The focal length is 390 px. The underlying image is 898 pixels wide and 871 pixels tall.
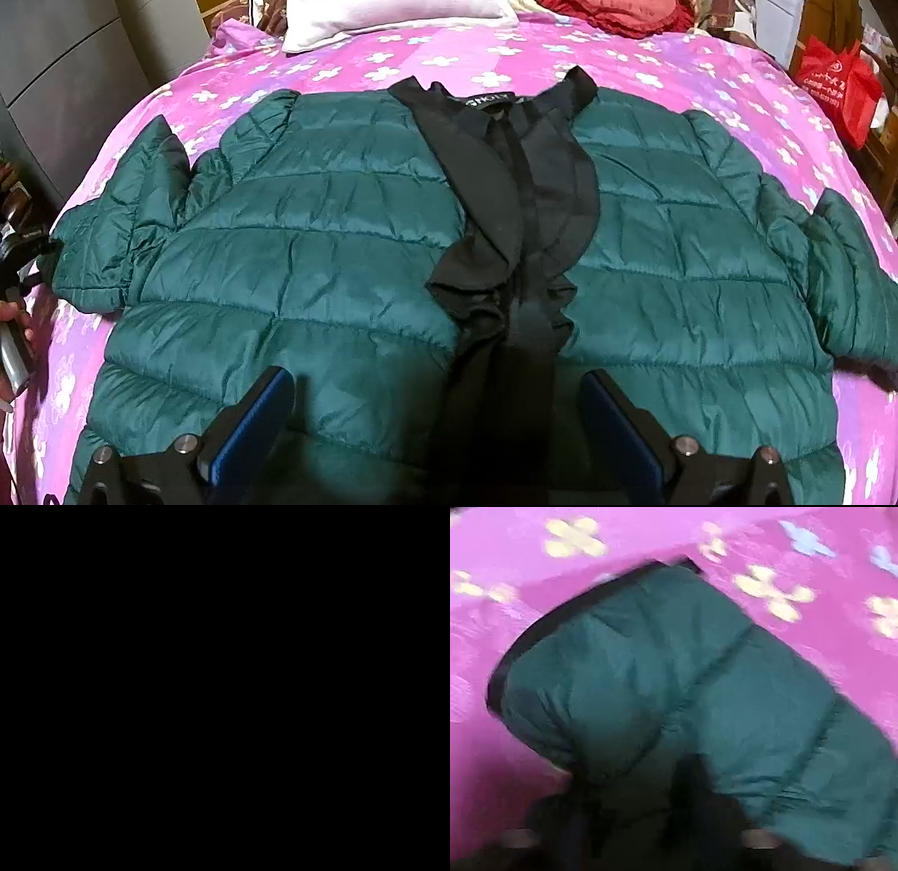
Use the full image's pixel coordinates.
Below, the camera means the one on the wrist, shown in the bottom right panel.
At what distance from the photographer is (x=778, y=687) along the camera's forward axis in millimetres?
130

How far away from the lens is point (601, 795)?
0.101m

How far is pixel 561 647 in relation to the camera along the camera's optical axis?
0.117 m

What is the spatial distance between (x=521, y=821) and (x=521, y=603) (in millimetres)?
94

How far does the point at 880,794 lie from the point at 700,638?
0.088m

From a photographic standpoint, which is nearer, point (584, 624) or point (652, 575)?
point (584, 624)

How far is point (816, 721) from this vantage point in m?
0.127

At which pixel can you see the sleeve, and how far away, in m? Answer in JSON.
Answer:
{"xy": [642, 674], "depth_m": 0.120}

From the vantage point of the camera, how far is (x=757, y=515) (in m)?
0.252

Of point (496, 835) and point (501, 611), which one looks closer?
point (496, 835)

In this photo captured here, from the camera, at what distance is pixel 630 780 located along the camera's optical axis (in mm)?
105

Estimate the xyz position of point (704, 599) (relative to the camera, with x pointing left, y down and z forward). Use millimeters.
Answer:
(-12, -36, 151)

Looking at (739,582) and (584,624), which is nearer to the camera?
(584,624)

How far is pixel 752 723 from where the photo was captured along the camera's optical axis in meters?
0.120

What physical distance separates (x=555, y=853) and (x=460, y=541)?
0.165 meters

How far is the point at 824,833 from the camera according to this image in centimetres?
10.6

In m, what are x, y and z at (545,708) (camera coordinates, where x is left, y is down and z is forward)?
(0.038, 0.006, 0.110)

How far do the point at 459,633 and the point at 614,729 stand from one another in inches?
3.16
